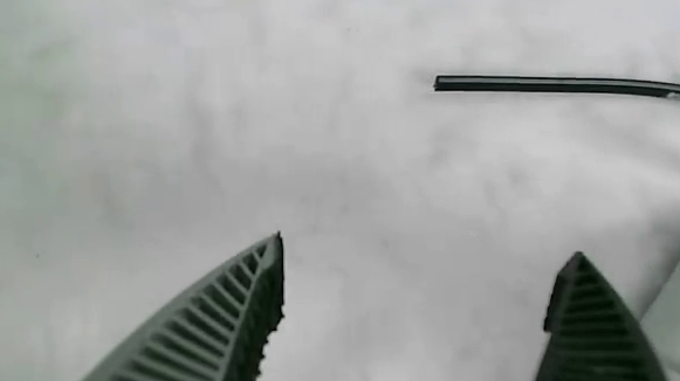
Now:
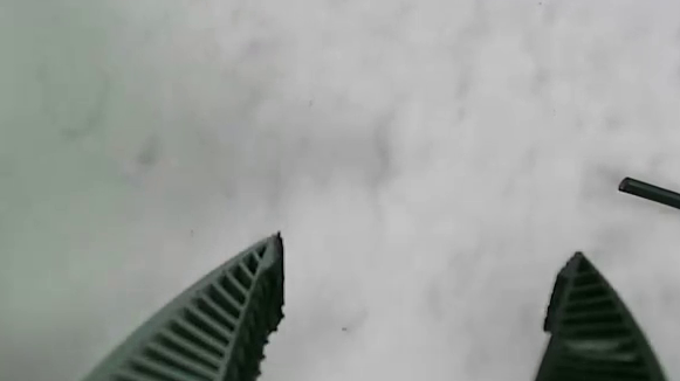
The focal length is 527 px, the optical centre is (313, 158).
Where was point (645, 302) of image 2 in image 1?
[491, 190]
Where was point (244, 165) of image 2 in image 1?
[69, 172]
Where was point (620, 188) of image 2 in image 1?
[436, 88]
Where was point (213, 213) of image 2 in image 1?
[53, 228]
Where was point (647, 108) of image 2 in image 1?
[445, 0]
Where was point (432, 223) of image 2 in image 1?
[269, 175]
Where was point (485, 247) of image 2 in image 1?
[325, 182]
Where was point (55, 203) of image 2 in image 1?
out of view
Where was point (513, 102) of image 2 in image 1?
[313, 33]
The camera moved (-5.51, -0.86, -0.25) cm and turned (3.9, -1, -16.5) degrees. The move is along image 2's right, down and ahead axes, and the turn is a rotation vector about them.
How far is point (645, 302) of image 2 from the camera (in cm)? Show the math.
Same point in image 1: (491, 190)
Lens distortion: small
Corrected for the turn = (491, 190) rotated by (-3.9, 1, 16.5) degrees = (481, 278)
Disparity in x = 481 - 645 = -164 px
Pixels from centre = 481 - 313 = 168 px
Depth = (focal length * move right - pixels from centre * move ahead) / disparity = (527 * (-5.51) - 168 * (-0.25)) / (-164) = (-2903.77 - (-42)) / (-164) = -2861.77 / (-164) = 17.4 cm
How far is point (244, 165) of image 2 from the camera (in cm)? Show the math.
Same point in image 1: (69, 172)
Lens distortion: small
Corrected for the turn = (69, 172) rotated by (-3.9, 1, 16.5) degrees = (81, 139)
Disparity in x = 81 - 244 = -163 px
Pixels from centre = 81 - 313 = -232 px
Depth = (focal length * move right - pixels from centre * move ahead) / disparity = (527 * (-5.51) - (-232) * (-0.25)) / (-163) = (-2903.77 - 58) / (-163) = -2961.77 / (-163) = 18.2 cm
